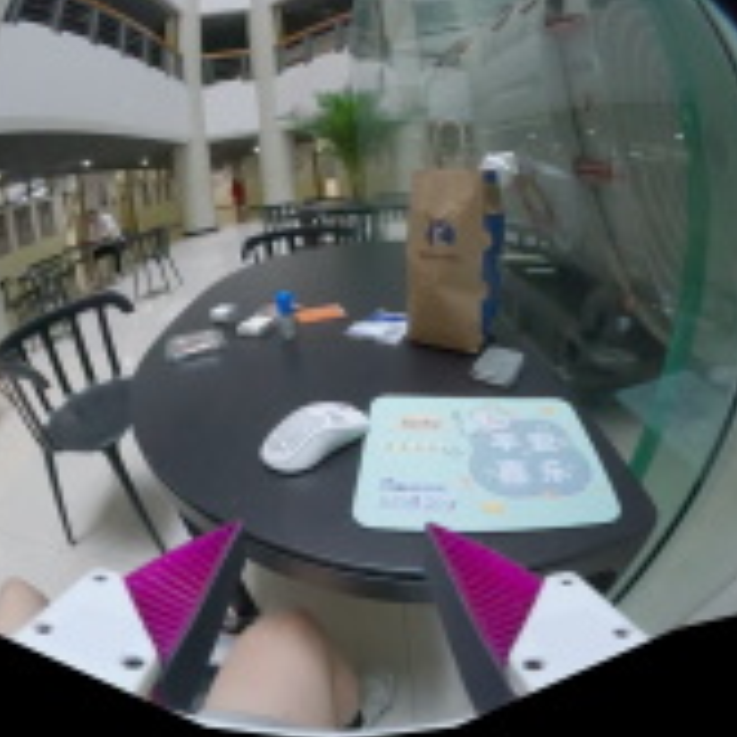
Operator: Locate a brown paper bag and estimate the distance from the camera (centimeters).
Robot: (x=444, y=265), 57 cm
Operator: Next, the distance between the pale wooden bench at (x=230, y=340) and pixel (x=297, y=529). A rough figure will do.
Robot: not in this picture
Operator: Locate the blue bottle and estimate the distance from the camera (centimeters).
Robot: (x=288, y=319), 70 cm
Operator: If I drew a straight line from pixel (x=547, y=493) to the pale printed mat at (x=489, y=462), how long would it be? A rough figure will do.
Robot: around 7 cm
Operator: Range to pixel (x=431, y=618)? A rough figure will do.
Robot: around 95 cm
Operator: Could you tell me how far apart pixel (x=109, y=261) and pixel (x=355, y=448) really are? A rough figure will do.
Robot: around 686 cm
